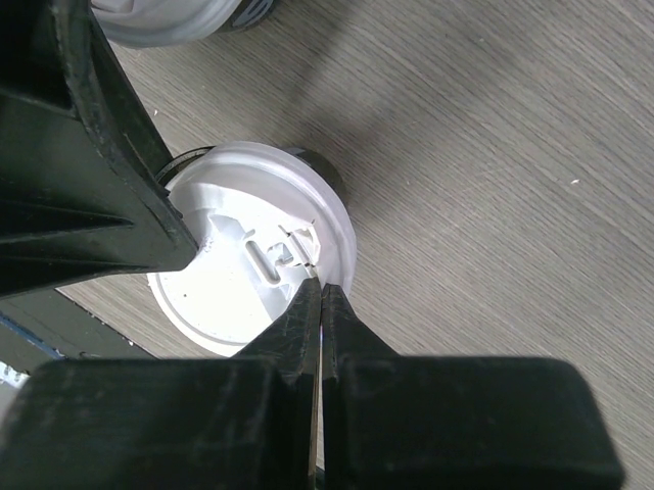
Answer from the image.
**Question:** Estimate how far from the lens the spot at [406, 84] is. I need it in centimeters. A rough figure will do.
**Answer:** approximately 22 cm

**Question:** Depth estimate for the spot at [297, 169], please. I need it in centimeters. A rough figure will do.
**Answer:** approximately 14 cm

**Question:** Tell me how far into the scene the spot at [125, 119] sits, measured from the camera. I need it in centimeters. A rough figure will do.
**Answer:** approximately 14 cm

